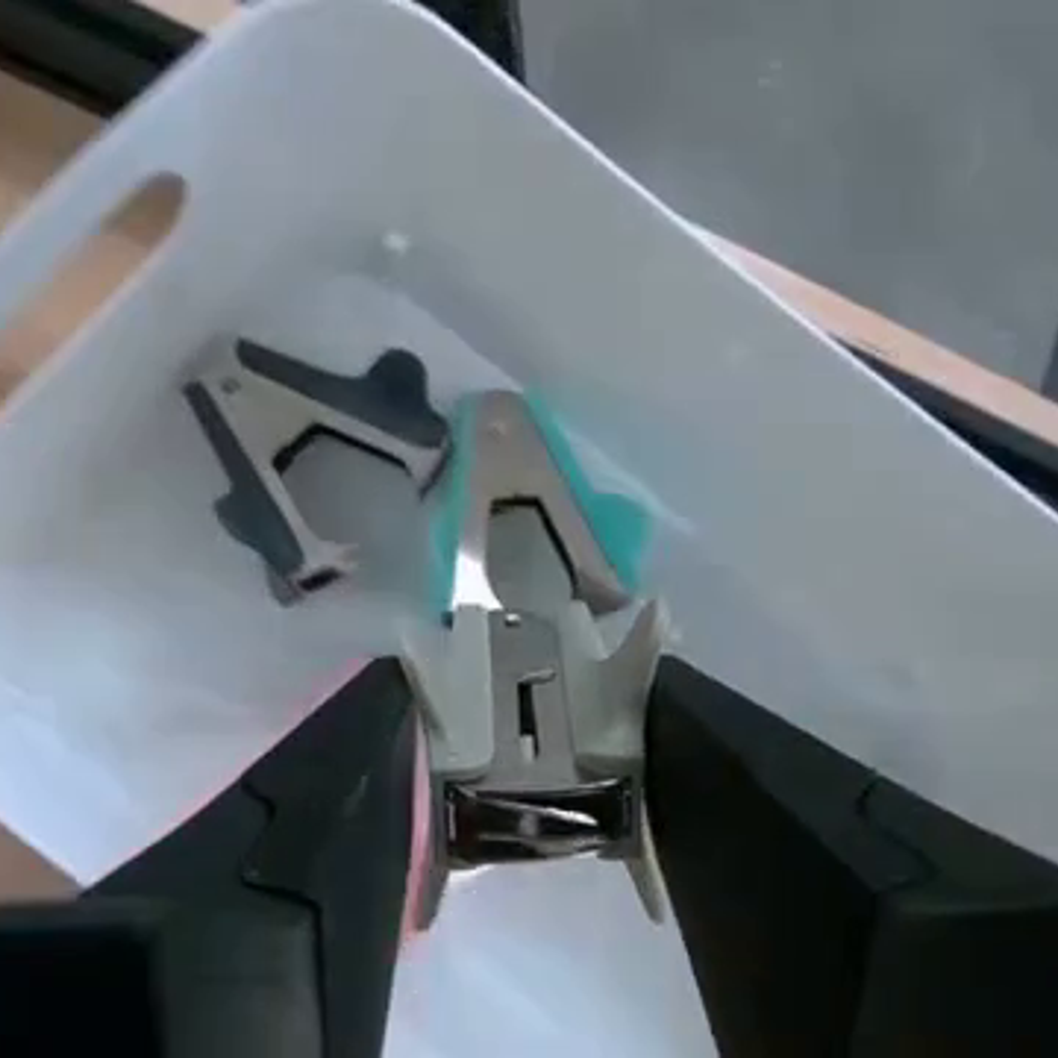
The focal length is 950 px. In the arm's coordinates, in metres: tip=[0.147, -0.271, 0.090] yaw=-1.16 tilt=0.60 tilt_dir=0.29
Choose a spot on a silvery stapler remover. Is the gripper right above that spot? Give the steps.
Silvery stapler remover: pixel (512, 683)
Going straight down, the gripper lands at: (539, 688)
Error right in the picture ≈ -0.004 m
Error up in the picture ≈ 0.000 m
Picture right, in the arm's axes = (cos(yaw), sin(yaw)) = (cos(-1.16), sin(-1.16)) = (0.399, -0.917)
Picture up, in the arm's axes = (-sin(yaw), cos(yaw)) = (0.917, 0.399)
Move = error right × picture right + error up × picture up = -0.004 × (0.399, -0.917) + 0.000 × (0.917, 0.399) = (-0.002, 0.004) m
Target = tip + move = (0.147, -0.271) + (-0.002, 0.004) = (0.145, -0.267) m
Distance to move = √((-0.002)² + 0.004²) = 0.004 m
Lined up (within 0.02 m)? 0.004 < 0.02, so yes
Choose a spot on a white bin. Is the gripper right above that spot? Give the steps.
White bin: pixel (871, 559)
Going straight down, the gripper lands at: (539, 688)
Error right in the picture ≈ 0.075 m
Error up in the picture ≈ 0.029 m
Picture right, in the arm's axes = (cos(yaw), sin(yaw)) = (cos(-1.16), sin(-1.16)) = (0.399, -0.917)
Picture up, in the arm's axes = (-sin(yaw), cos(yaw)) = (0.917, 0.399)
Move = error right × picture right + error up × picture up = 0.075 × (0.399, -0.917) + 0.029 × (0.917, 0.399) = (0.057, -0.057) m
Target = tip + move = (0.147, -0.271) + (0.057, -0.057) = (0.204, -0.328) m
Distance to move = √(0.057² + (-0.057)²) = 0.081 m
Lined up (within 0.02 m)? 0.081 ≥ 0.02, so no
